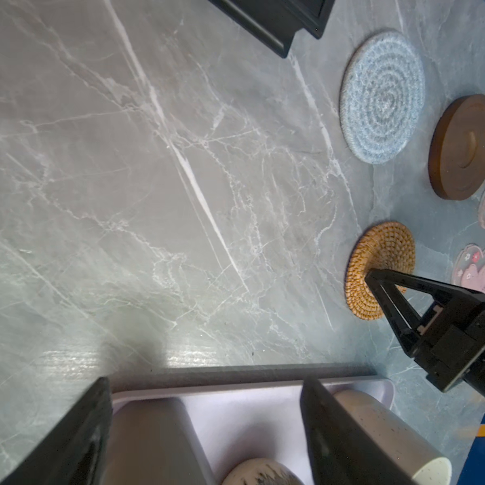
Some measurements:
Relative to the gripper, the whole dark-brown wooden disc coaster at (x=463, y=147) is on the right.
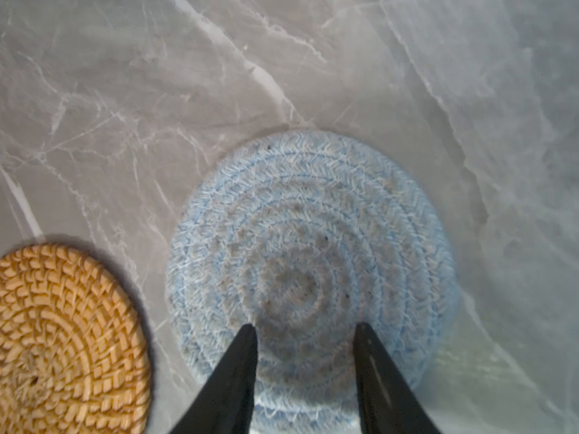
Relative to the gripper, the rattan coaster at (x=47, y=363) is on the left.
